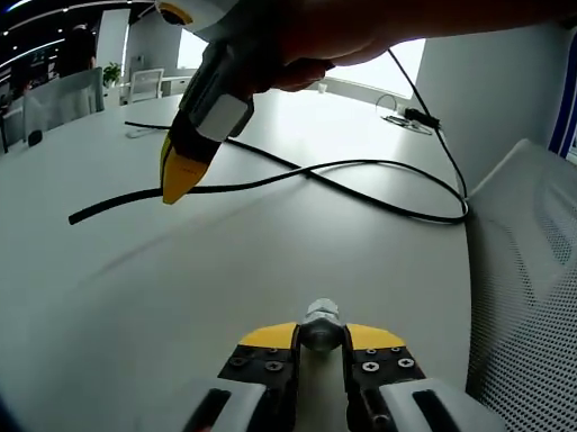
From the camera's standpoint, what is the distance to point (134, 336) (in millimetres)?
106

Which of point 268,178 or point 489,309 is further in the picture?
point 268,178

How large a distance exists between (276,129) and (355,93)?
7.509 ft

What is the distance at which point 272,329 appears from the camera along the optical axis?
0.101 meters

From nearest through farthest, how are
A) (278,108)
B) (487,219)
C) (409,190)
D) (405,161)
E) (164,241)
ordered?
(164,241), (487,219), (409,190), (405,161), (278,108)

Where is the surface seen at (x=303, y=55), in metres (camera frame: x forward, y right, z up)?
(0.119, 0.006, 0.096)

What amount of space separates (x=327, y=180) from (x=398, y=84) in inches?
96.60

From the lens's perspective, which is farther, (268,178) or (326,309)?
(268,178)

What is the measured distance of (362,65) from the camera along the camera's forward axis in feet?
7.074

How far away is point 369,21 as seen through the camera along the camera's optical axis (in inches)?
3.95

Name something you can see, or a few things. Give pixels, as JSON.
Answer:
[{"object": "cable gland", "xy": [318, 324]}]

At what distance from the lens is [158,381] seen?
88 mm

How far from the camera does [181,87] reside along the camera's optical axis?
2.919m

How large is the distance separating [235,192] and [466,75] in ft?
8.123

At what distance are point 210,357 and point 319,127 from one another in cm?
58.1

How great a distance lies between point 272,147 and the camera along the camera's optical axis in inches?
15.50

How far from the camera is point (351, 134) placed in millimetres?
581

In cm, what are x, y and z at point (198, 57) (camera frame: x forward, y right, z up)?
(337.0, -171.7, 280.0)
